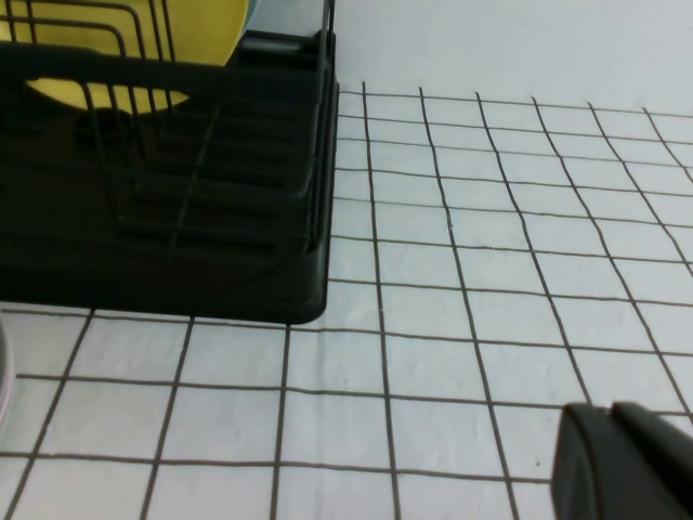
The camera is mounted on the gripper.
rack position in the image ... (x=164, y=239)
